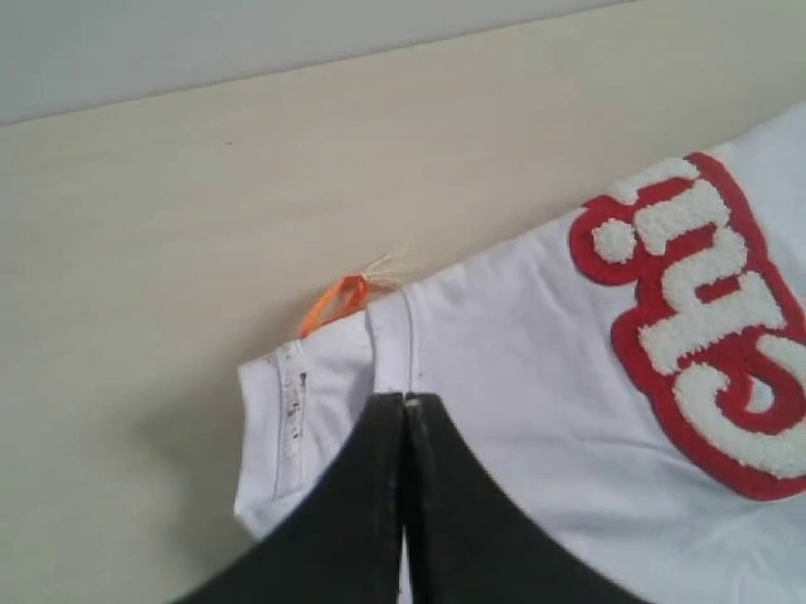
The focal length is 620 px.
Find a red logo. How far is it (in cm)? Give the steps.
Location: (709, 340)
Edges: (631, 179), (791, 494)
Size in pixels = √((791 − 631)² + (494 − 179)²) = 353 px
Physical size ≈ 16.9 cm
Distance = focal length × physical size ÷ size in pixels = 620 × 16.9 ÷ 353 = 29.7 cm
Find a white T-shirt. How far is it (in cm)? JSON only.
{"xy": [613, 355], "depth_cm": 29.6}
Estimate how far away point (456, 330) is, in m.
0.302
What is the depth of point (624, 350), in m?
0.296
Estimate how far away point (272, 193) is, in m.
0.338
